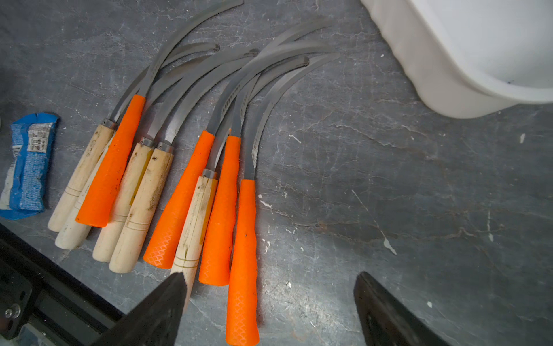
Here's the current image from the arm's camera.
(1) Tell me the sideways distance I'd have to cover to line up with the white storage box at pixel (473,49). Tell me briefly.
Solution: Something like 0.195 m to the right.
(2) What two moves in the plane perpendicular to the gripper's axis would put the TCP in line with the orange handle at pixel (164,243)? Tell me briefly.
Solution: You'd move 0.115 m to the left and 0.065 m down.
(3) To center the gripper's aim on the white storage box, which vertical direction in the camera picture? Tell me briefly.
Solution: Camera frame says up.
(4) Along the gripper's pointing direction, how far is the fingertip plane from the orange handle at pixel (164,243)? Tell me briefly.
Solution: 0.089 m in the pointing direction.
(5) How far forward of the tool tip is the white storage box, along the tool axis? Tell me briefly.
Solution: Approx. 0.158 m.
